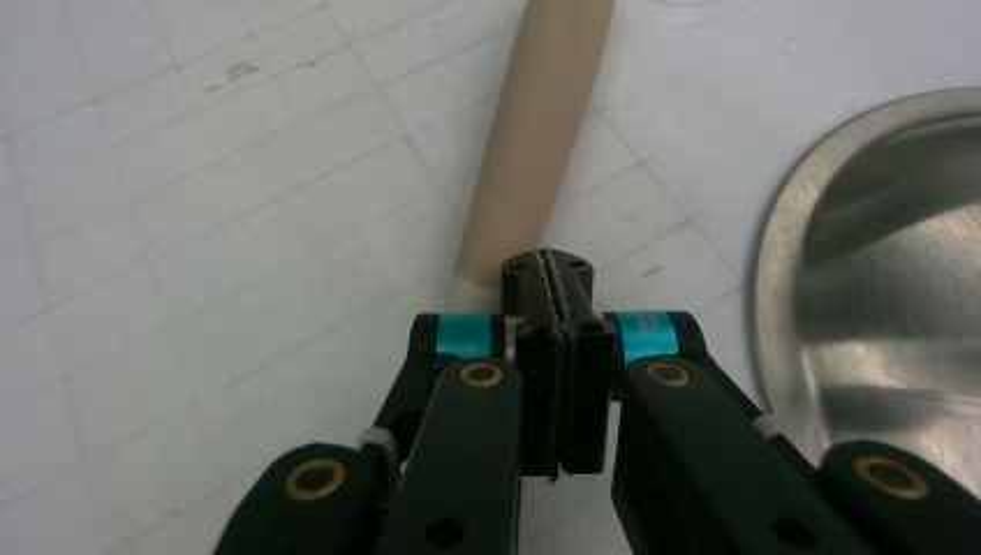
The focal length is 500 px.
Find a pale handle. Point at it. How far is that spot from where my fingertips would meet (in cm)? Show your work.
Where the fingertips would meet: at (530, 305), depth ~ 11.2 cm
Pale handle: at (521, 156), depth ~ 10.1 cm
Ahead = object depth - fingertip depth = 10.1 - 11.2 = -1.1 cm
Right of the fingertips ~ -0.3 cm
Down from the fingertips ~ -3.1 cm
Total distance = sqrt(ahead**2 + right**2 + down**2) = sqrt((-1.1)**2 + (-0.3)**2 + (-3.1)**2) = 3.3 cm
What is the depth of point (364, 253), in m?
0.121
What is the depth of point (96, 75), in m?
0.146
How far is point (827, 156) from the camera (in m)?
0.126
